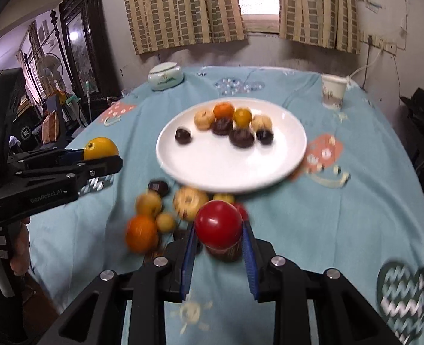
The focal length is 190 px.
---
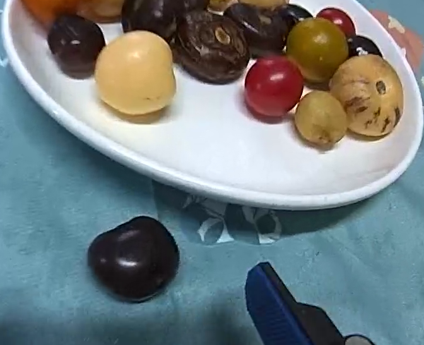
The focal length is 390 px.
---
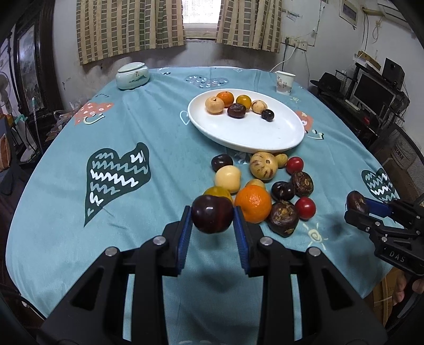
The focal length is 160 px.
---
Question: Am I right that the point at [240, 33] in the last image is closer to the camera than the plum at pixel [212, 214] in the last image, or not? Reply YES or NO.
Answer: NO

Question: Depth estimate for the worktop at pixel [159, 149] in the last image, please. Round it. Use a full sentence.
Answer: The photo places the worktop at pixel [159, 149] in the last image at a depth of 28 centimetres.

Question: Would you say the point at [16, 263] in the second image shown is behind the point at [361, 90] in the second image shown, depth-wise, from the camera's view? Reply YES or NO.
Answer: NO

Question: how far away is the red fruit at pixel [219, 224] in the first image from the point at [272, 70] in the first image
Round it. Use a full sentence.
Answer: The point at [272, 70] in the first image and the red fruit at pixel [219, 224] in the first image are 68 centimetres apart.

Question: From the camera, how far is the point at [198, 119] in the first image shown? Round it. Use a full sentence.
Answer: Relative to the camera, the point at [198, 119] in the first image shown sits at a depth of 35 centimetres.

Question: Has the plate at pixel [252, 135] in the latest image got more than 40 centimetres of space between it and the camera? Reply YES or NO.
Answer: NO

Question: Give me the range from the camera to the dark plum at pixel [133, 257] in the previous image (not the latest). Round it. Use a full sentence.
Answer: The dark plum at pixel [133, 257] in the previous image (not the latest) lies at roughly 13 centimetres from the camera.

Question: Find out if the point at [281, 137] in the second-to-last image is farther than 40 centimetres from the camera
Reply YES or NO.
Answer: NO

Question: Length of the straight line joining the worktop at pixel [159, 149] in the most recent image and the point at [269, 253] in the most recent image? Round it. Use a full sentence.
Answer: Measured in 3D, the distance from the worktop at pixel [159, 149] in the most recent image to the point at [269, 253] in the most recent image is 26 centimetres.

